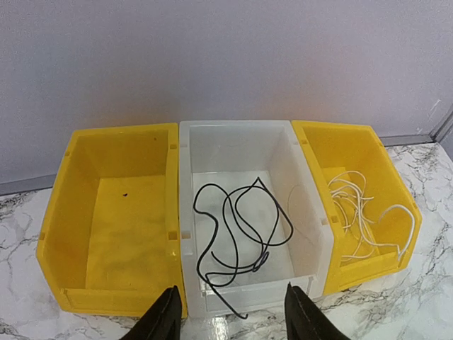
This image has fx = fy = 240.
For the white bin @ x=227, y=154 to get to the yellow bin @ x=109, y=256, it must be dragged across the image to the left.
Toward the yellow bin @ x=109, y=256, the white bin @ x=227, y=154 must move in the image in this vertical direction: down.
